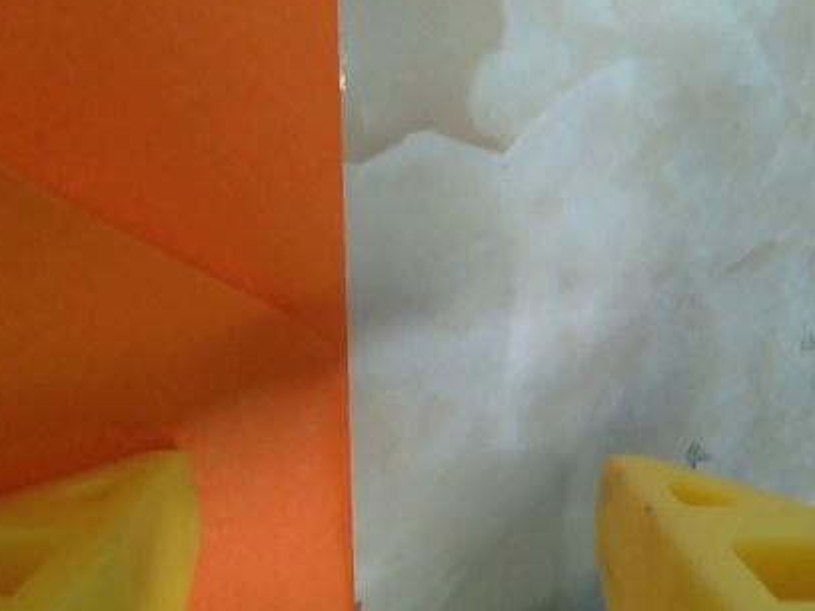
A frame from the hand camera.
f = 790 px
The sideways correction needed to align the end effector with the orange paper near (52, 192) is 0.03 m to the left.
